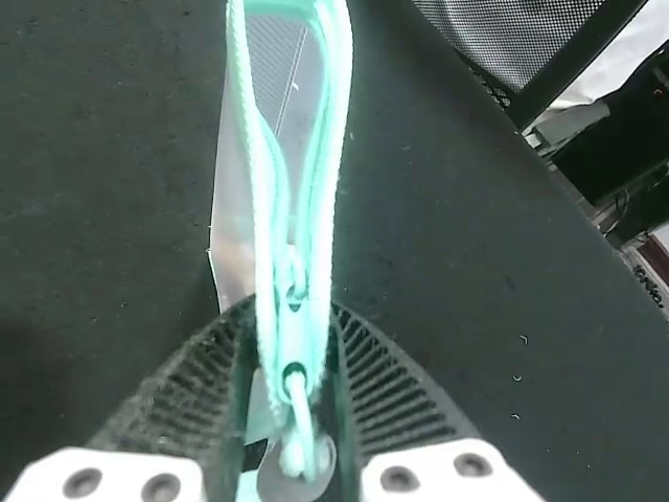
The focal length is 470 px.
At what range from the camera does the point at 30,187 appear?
29.0 centimetres

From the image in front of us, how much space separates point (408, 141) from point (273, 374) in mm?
327

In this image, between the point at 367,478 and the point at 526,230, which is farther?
the point at 526,230

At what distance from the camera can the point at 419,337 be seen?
33.4cm

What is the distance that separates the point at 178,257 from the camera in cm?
30.3

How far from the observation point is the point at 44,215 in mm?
286

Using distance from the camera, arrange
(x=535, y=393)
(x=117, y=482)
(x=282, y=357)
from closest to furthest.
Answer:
1. (x=117, y=482)
2. (x=282, y=357)
3. (x=535, y=393)

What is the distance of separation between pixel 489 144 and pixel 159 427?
0.418 metres

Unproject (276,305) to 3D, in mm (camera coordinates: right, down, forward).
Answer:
(-13, 16, 120)

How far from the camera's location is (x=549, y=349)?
367 millimetres

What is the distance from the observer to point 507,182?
0.428 metres

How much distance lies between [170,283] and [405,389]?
0.228 meters

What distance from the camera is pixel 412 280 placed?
0.352 metres

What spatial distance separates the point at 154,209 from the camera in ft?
1.016

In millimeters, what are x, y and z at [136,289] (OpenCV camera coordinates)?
(-116, 28, 287)

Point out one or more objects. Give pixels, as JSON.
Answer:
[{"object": "zipper", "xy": [298, 157]}]

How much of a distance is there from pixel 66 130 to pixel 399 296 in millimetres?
251

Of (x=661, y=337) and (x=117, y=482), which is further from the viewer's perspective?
(x=661, y=337)
